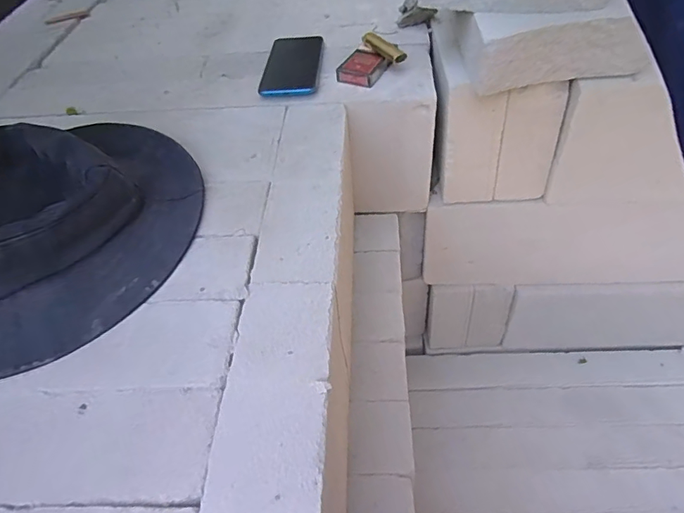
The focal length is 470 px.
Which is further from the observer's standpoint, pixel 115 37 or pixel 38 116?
pixel 115 37

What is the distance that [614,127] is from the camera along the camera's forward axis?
0.565 meters

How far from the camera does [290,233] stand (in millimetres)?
439

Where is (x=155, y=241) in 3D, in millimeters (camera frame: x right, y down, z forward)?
(-169, -15, 429)

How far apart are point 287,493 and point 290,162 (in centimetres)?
32.6

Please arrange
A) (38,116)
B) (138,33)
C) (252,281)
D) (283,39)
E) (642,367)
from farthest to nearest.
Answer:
1. (642,367)
2. (138,33)
3. (283,39)
4. (38,116)
5. (252,281)

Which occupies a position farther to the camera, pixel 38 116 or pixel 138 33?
pixel 138 33

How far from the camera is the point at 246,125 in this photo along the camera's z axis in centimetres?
55.6

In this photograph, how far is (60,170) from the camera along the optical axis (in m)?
0.444

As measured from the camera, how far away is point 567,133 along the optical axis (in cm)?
60.4

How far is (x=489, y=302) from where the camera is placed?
2.868ft

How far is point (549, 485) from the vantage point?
806mm

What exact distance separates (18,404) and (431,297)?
0.673 meters

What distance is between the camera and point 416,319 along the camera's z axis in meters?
0.980

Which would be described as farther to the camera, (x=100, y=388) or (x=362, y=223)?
(x=362, y=223)

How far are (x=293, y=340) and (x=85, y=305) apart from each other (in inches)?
6.84

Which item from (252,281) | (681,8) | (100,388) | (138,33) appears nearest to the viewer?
(681,8)

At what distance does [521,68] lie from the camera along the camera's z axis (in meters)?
0.516

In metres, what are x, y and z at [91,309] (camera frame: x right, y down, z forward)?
(-0.202, 0.042, 0.386)

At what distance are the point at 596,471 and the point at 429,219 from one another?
513 mm

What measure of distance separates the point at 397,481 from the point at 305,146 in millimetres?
362

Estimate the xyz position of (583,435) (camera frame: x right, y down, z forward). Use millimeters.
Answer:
(423, 310, 842)

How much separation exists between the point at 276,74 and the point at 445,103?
0.743 ft
